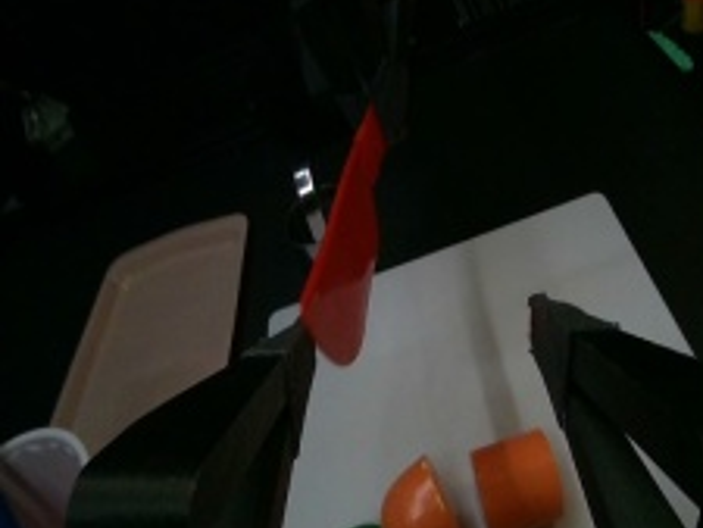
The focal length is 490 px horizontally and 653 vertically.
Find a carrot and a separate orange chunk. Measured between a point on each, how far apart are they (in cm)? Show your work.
Carrot: pixel (435, 507), depth ≈ 25.5 cm
Separate orange chunk: pixel (520, 482), depth ≈ 25.6 cm
Gap in the image plane ≈ 4.5 cm
Depth gap = 25.6 - 25.5 = 0.1 cm
Straight-line distance = sqrt(gap in the image plane^2 + depth gap^2) = sqrt(4.5^2 + 0.1^2) = 4.5 cm
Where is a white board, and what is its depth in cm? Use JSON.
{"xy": [601, 273], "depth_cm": 36.3}
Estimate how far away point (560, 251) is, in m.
0.383
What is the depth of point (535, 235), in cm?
39.7
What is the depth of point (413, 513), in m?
0.256
